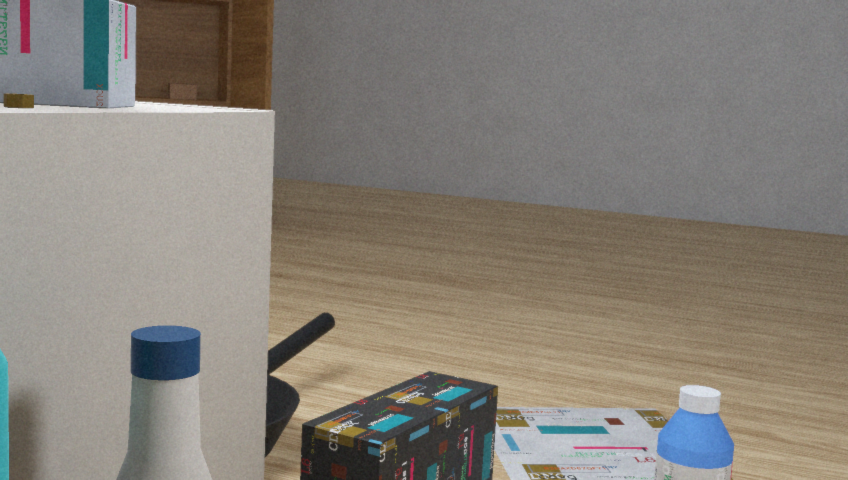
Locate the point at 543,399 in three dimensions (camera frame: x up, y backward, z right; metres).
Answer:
(-0.181, -1.170, 0.136)

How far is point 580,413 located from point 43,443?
725 millimetres

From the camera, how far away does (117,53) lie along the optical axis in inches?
22.74

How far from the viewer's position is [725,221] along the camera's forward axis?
9.684 feet

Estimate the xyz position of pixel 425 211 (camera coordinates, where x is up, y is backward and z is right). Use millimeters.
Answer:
(79, -2862, 4)

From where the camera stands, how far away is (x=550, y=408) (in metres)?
1.137

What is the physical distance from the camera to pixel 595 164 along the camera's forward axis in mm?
3101

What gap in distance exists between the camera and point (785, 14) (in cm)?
282.0

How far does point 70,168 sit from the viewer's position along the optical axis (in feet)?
1.629

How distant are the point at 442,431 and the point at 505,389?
0.429 metres

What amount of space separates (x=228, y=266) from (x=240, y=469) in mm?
137

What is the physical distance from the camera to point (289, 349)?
1.128 m

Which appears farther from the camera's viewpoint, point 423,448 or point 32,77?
point 423,448

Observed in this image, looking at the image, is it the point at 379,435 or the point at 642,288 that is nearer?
the point at 379,435

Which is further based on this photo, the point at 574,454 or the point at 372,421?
the point at 574,454

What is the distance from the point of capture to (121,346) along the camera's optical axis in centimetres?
54.5

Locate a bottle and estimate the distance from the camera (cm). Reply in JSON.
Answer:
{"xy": [695, 439], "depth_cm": 76.7}

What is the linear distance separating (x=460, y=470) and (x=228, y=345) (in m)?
0.260
